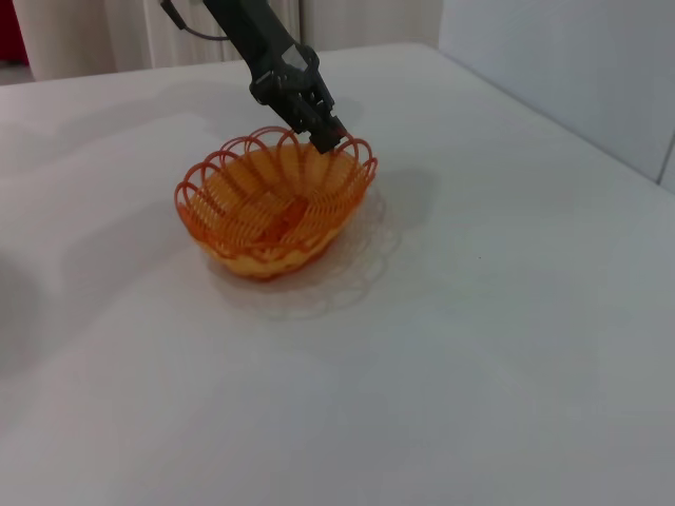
[INFO] lens-to-spot at pixel (82, 117) distance: 63.3 centimeters
[INFO] closer: the spot at pixel (537, 287) or the spot at pixel (586, 185): the spot at pixel (537, 287)
[INFO] the spot at pixel (121, 345) depth (from camera): 36.2 centimeters
[INFO] depth to the spot at pixel (16, 65): 243.1 centimeters
[INFO] measured depth of the spot at pixel (500, 260): 43.3 centimeters
[INFO] depth to the spot at pixel (98, 63): 179.9 centimeters
